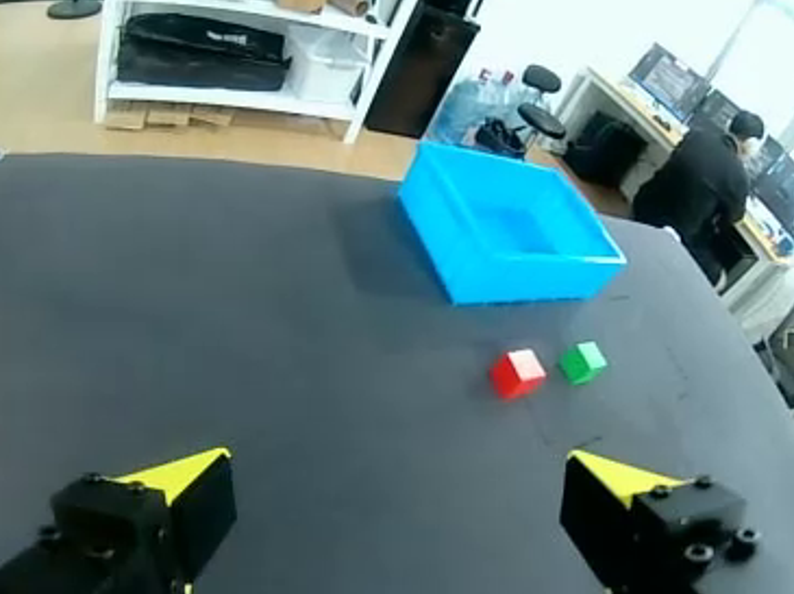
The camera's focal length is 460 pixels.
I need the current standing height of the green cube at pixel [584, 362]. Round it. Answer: 3 cm
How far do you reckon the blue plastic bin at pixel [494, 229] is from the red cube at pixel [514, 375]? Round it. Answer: 22 cm
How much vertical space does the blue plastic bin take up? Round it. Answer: 7 cm
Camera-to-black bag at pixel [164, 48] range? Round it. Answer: 138 cm
